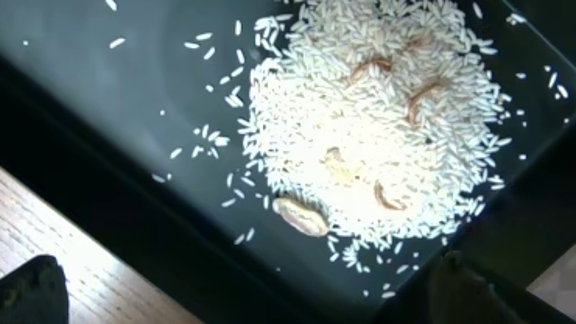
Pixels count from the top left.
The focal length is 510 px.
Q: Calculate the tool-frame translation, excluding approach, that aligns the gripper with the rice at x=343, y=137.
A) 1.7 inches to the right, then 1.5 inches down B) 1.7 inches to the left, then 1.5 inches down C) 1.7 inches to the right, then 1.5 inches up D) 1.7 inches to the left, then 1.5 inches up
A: A) 1.7 inches to the right, then 1.5 inches down
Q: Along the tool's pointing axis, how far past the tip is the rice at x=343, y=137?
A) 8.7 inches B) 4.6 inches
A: B) 4.6 inches
